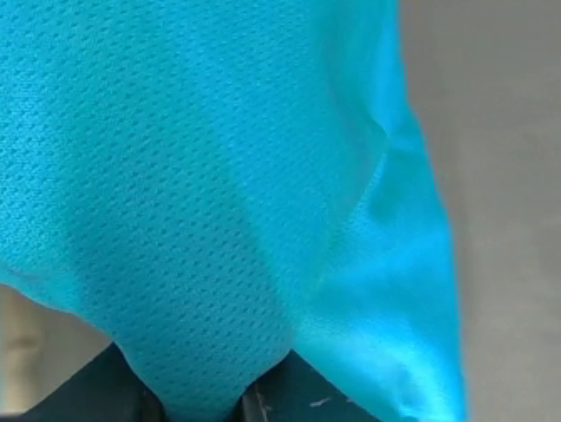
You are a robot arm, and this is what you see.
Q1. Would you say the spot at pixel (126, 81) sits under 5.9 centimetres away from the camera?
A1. no

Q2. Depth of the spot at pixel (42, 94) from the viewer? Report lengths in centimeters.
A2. 9.2

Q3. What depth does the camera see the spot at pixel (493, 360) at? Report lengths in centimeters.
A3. 27.5

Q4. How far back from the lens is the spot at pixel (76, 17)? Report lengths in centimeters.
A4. 9.3

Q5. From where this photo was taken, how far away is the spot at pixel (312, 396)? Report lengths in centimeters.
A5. 8.7

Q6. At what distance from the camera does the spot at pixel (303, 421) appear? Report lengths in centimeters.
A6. 7.7

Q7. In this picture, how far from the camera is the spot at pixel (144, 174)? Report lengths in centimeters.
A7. 9.5

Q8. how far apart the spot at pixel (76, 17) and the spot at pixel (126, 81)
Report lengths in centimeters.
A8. 1.2

